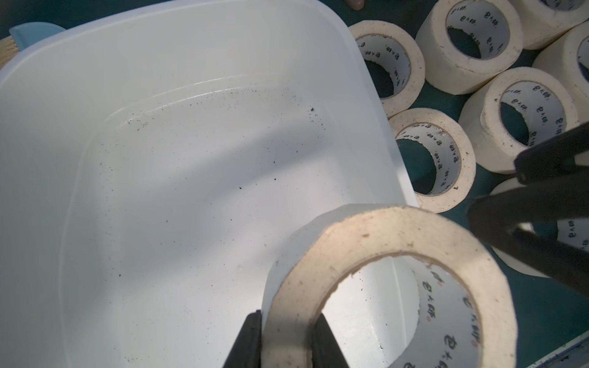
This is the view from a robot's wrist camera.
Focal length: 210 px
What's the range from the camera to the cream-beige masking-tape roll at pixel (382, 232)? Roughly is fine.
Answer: Somewhere near 8 cm.
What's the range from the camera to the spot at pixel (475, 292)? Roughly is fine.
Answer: Somewhere near 8 cm.
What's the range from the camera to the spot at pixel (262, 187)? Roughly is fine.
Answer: Somewhere near 25 cm.
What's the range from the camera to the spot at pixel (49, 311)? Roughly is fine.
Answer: Somewhere near 18 cm.
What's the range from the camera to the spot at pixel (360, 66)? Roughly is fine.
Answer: Somewhere near 18 cm.
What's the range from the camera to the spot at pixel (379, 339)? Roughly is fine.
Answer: Somewhere near 23 cm.
